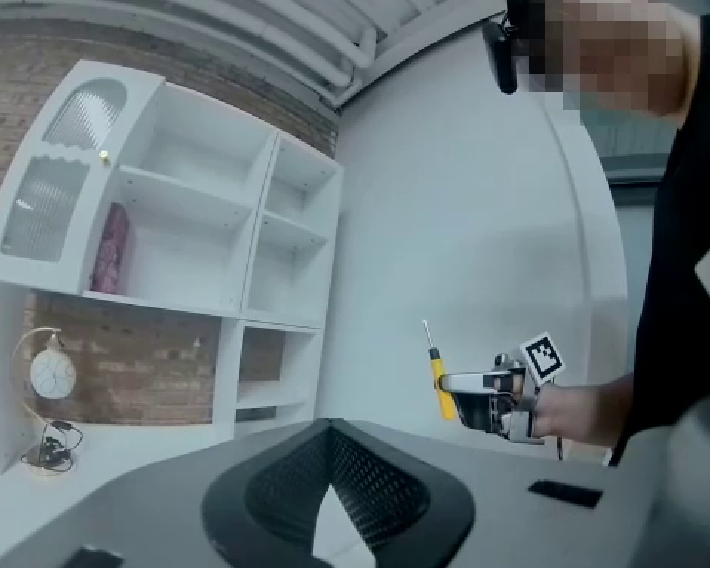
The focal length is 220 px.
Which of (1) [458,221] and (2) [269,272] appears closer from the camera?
(1) [458,221]

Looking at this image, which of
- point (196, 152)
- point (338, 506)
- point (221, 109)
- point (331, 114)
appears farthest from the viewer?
point (331, 114)

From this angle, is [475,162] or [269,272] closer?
[475,162]

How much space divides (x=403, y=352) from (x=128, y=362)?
3.277ft

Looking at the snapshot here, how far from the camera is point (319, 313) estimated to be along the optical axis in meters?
0.780

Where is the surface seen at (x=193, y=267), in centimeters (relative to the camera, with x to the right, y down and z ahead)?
(-57.3, -7.0, 67.8)

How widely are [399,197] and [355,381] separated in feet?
2.555

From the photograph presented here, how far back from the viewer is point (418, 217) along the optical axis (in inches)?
32.73

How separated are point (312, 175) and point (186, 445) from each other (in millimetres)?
1202

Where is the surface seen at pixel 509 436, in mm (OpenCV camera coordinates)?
(243, 224, 265)

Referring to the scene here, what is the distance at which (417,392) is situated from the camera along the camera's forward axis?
2.221 ft

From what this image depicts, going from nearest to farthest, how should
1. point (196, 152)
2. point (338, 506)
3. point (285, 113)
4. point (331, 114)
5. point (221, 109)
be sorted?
point (338, 506) → point (221, 109) → point (196, 152) → point (285, 113) → point (331, 114)

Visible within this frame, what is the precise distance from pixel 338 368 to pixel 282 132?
96.7cm

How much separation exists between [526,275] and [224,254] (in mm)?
990

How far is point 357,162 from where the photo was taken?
1157 millimetres

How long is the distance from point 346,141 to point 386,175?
523 millimetres

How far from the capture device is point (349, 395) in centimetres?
85.7

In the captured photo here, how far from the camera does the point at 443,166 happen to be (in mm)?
794

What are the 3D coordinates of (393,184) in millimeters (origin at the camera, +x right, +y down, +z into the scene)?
(173, -434, 949)

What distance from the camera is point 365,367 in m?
0.840

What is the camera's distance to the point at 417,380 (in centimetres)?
68.9

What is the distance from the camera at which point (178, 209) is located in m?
0.597

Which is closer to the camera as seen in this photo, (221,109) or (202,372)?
(221,109)
